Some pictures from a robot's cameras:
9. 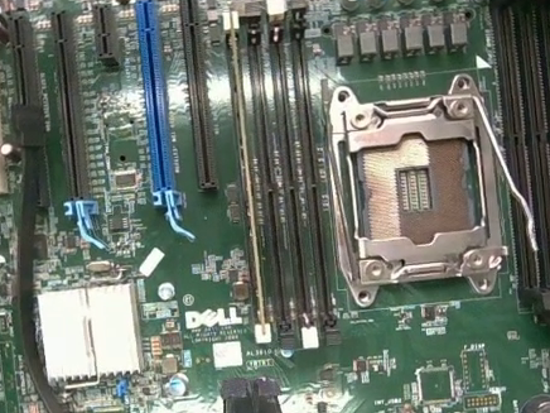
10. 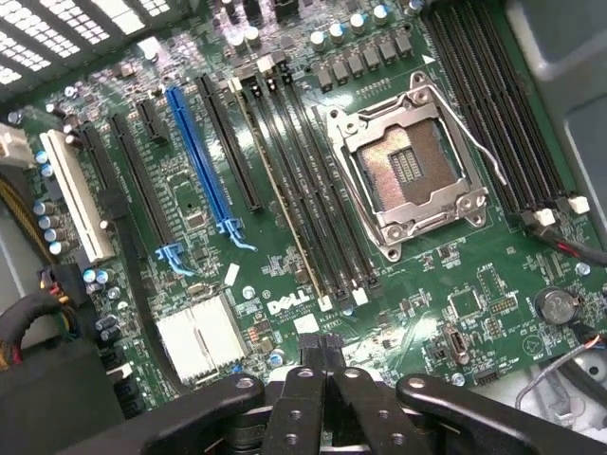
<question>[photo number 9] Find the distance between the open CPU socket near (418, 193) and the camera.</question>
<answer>241mm, roughly.</answer>
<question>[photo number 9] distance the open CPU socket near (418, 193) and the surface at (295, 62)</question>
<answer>Somewhere around 84mm.</answer>
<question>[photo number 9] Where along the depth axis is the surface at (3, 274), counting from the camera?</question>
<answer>Maybe 228mm.</answer>
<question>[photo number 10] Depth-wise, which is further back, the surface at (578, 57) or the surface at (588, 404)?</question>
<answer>It's the surface at (588, 404).</answer>
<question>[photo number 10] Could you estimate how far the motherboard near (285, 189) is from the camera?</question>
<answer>234mm or so.</answer>
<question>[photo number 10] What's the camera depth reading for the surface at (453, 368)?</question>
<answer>231mm or so.</answer>
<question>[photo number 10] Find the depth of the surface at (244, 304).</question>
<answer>That's 238mm.</answer>
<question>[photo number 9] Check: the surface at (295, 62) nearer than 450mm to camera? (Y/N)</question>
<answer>Y</answer>
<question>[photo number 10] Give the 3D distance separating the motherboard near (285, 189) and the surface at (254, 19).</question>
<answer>It's about 110mm.</answer>
